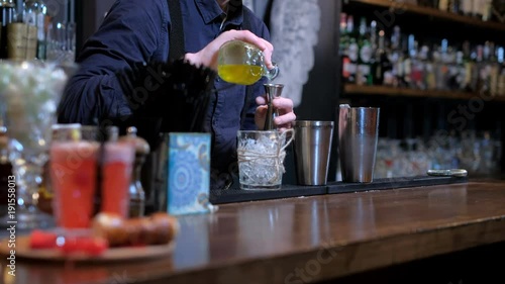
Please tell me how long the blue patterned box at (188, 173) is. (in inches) 5.3 inches.
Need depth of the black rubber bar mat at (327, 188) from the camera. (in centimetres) 220.8 centimetres.
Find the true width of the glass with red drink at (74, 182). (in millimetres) 62 millimetres.
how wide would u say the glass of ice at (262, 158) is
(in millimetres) 121 millimetres.
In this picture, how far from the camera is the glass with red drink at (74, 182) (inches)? 58.1 inches.
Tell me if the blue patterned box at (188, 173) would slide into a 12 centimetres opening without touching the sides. Yes.
